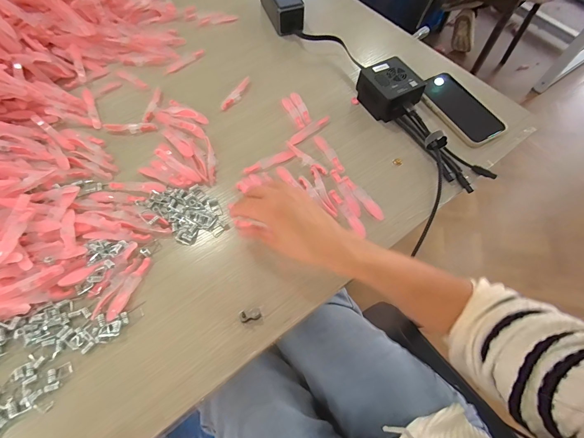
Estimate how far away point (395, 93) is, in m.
0.447
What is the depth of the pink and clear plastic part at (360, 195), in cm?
41.1
